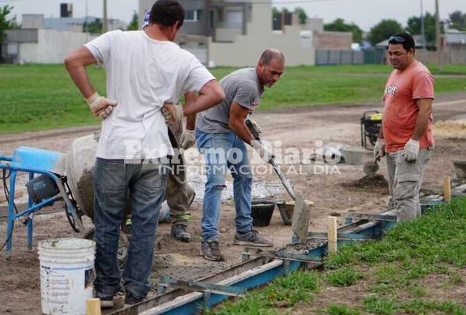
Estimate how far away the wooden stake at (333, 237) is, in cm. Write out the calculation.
Opposite edges: (332, 215), (332, 253)
Actual size ≈ 32.5 cm
Apparent size = 253 − 215 = 38 px
Focal length ≈ 860 px
Distance from the camera = focal length × actual size ÷ apparent size = 860 × 32.5 ÷ 38 = 735.5 cm
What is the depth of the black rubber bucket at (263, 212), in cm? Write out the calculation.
Opposite edges: (263, 200), (263, 226)
Actual size ≈ 29.1 cm
Apparent size = 226 − 200 = 26 px
Distance from the camera = focal length × actual size ÷ apparent size = 860 × 29.1 ÷ 26 = 962.5 cm
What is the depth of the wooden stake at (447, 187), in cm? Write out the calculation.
Opposite edges: (447, 176), (447, 201)
Actual size ≈ 29.2 cm
Apparent size = 201 − 176 = 25 px
Distance from the camera = focal length × actual size ÷ apparent size = 860 × 29.2 ÷ 25 = 1004.5 cm
